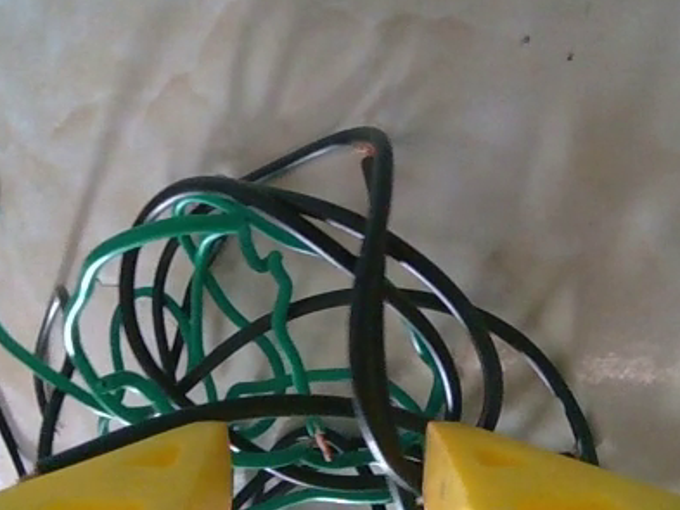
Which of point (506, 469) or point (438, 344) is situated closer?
point (506, 469)

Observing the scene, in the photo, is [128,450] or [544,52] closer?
[128,450]

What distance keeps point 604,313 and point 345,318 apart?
0.189 feet

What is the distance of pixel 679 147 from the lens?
0.111 meters

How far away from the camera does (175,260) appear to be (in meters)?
0.181

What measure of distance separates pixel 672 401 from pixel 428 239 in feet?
0.176

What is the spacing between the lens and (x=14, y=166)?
0.676 ft

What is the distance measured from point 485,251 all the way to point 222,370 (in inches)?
3.39

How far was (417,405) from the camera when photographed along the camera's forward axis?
15.7cm

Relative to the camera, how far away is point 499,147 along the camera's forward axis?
0.414 ft

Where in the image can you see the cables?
(270, 331)

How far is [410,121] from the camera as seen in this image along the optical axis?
13.3cm

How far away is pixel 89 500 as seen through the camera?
7.2 centimetres

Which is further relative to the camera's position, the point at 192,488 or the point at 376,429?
the point at 376,429

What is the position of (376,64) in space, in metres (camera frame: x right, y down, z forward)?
(0.007, -0.038, 0.133)

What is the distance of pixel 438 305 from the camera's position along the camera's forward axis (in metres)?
0.138

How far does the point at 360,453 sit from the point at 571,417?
46 millimetres

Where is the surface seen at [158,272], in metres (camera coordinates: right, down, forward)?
(-0.047, 0.004, 0.176)
